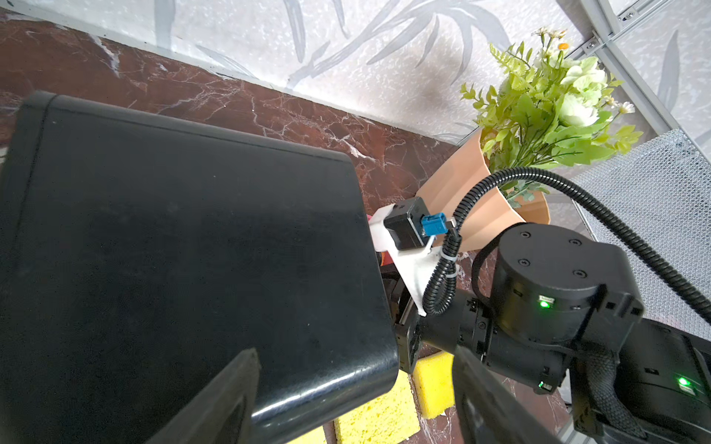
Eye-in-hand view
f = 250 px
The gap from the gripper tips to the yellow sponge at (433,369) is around 36.0 centimeters.
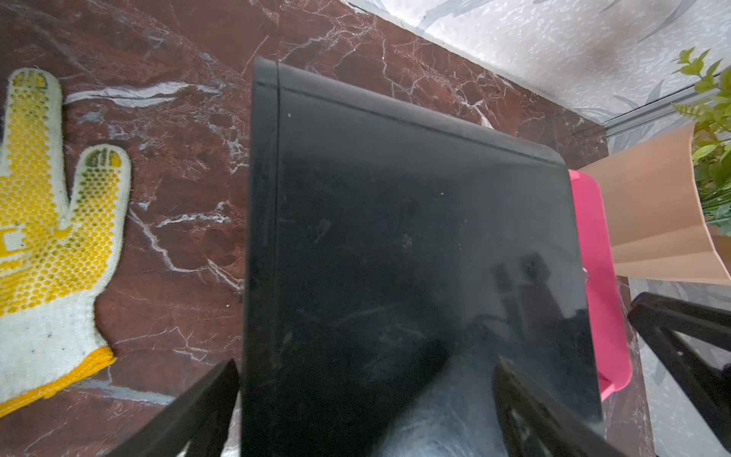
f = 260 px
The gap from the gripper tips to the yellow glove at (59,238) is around 24.0 centimeters.
